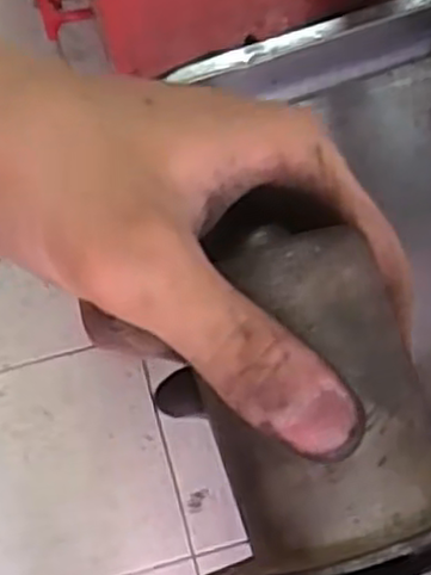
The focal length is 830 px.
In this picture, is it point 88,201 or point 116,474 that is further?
point 116,474

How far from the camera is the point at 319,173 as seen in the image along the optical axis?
0.663 ft

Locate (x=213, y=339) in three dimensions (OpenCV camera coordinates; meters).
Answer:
(0.000, 0.010, 0.161)

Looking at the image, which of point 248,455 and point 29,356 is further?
point 29,356

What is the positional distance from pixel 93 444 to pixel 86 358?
7.7 cm

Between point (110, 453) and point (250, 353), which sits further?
point (110, 453)

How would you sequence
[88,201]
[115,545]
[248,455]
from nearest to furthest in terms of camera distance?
[88,201]
[248,455]
[115,545]

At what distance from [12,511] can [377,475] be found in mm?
602

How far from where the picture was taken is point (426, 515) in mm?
174

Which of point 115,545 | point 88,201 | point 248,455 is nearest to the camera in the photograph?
point 88,201

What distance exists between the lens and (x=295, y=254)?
0.179 metres

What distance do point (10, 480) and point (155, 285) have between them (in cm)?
61.0

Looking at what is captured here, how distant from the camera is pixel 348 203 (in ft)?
0.678

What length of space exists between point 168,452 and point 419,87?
36.8 cm

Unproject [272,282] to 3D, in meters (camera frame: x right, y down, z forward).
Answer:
(0.012, -0.001, 0.177)

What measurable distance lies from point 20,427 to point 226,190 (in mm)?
587

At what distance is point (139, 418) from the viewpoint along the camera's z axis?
73.9 centimetres

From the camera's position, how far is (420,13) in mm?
604

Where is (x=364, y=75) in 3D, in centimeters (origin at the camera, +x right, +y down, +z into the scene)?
(11.0, -15.6, 62.3)

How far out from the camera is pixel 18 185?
0.544 feet

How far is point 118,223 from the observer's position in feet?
0.524

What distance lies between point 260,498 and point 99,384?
0.575 metres

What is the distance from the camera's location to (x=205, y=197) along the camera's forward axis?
18.7cm
